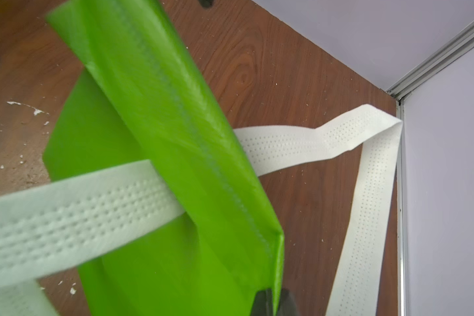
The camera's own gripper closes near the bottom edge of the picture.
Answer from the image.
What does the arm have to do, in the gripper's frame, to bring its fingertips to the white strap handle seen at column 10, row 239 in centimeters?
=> left by 6.6, then up by 4.9, then back by 1.9
